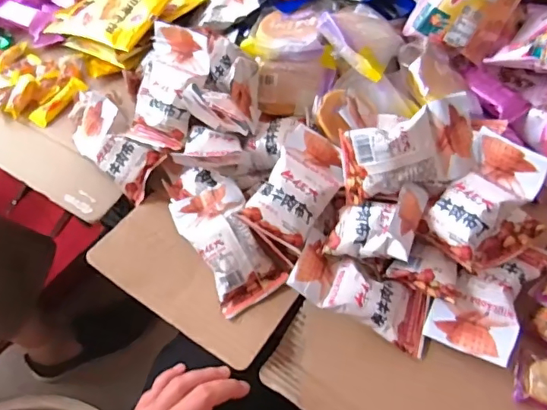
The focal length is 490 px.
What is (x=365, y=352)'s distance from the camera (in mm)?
488

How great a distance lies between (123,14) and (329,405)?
54.5 centimetres

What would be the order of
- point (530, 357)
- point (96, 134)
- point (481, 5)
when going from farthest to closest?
point (96, 134), point (481, 5), point (530, 357)

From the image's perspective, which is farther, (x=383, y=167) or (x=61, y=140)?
(x=61, y=140)

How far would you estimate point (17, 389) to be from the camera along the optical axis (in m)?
0.972

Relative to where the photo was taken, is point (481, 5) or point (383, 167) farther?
point (481, 5)

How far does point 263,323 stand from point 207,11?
416 millimetres

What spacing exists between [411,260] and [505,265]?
90 millimetres

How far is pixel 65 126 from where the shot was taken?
65.1cm

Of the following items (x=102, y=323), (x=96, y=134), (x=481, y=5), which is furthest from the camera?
(x=102, y=323)

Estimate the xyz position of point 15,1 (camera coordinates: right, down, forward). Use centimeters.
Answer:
(-39.5, -31.2, 75.8)

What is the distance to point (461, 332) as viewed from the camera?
0.473 m

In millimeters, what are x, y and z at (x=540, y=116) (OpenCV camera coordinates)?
(305, -101, 566)

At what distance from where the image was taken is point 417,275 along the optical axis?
19.08 inches

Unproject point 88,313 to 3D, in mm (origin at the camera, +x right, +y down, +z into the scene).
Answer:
(-350, 205, 935)

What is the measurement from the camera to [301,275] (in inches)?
18.46

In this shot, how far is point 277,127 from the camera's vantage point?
21.75 inches

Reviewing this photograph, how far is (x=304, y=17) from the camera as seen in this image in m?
0.602

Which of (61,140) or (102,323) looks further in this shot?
(102,323)

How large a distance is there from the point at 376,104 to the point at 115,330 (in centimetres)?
68.2

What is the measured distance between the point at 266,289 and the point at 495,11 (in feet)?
1.315

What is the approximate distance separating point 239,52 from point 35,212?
56.6 cm

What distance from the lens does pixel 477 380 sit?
0.462 metres
